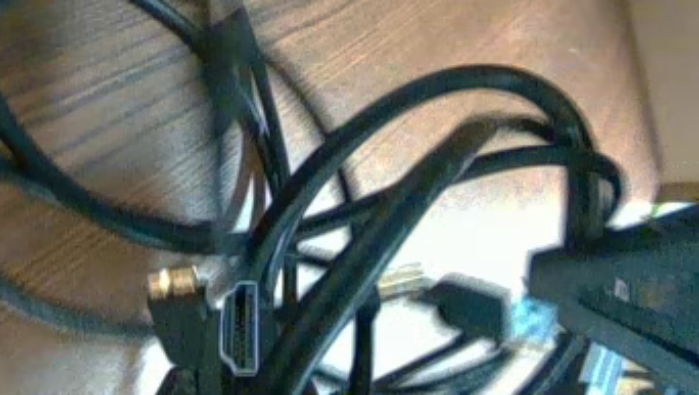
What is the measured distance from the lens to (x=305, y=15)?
12.09 inches

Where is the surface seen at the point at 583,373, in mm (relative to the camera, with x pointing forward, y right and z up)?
(508, 165, -125)

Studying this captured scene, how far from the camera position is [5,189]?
0.184 m

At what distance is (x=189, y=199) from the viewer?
24.2cm

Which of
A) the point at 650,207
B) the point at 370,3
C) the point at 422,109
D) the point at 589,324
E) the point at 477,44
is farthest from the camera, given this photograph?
the point at 650,207

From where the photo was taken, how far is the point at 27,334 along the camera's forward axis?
18.7cm

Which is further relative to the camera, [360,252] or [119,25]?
[119,25]

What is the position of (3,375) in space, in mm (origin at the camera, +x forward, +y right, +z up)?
(180, -100, -52)

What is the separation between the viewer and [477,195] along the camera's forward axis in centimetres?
44.1

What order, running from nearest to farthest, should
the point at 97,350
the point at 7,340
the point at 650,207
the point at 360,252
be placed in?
the point at 360,252 < the point at 7,340 < the point at 97,350 < the point at 650,207

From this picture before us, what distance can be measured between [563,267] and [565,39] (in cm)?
43.0

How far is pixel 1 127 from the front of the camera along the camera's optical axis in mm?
180

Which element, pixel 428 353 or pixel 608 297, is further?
pixel 428 353

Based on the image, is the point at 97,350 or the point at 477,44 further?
the point at 477,44

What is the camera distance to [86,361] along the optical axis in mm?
203

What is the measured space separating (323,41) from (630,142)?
538 millimetres

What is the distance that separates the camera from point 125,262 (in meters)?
0.218

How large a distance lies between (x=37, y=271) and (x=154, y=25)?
98 mm

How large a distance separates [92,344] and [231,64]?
123mm

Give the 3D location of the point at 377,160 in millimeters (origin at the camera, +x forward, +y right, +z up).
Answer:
(348, 13, 19)

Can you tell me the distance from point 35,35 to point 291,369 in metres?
0.156

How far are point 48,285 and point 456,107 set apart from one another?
0.290 metres

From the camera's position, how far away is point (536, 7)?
55.8cm
